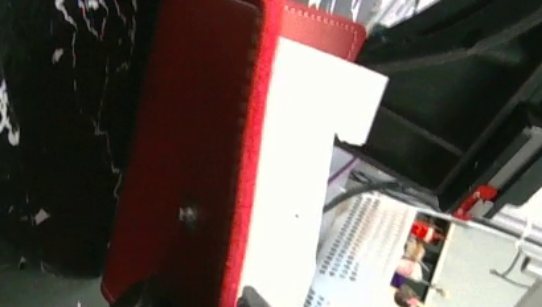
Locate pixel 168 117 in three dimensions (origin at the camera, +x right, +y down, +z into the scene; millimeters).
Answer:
(-27, -9, 148)

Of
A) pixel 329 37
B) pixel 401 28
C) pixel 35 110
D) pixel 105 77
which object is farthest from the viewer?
pixel 401 28

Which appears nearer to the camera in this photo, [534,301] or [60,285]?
[60,285]

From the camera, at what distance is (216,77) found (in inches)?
5.06

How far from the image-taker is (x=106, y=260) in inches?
7.09

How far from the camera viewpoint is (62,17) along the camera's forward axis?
0.411 feet

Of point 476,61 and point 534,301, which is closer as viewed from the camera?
point 476,61

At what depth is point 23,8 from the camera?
0.370 ft

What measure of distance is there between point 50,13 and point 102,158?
5.2 centimetres

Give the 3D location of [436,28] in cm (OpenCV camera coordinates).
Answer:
(5.9, -4.4, 22.1)

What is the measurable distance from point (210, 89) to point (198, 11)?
0.02 m

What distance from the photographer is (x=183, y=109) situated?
141 mm

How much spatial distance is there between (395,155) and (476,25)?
0.06 metres

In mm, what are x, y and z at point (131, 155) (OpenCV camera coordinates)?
(-42, 1, 168)

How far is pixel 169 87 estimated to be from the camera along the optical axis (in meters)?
0.15

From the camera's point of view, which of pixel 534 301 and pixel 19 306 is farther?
pixel 534 301

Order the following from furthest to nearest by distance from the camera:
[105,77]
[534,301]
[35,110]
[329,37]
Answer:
[534,301] → [329,37] → [105,77] → [35,110]

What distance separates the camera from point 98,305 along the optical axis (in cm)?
19.5

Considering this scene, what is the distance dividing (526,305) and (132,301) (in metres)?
0.90

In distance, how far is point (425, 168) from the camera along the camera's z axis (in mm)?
240

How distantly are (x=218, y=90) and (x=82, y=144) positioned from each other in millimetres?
46

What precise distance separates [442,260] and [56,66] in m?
3.72

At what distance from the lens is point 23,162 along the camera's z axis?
5.04 inches
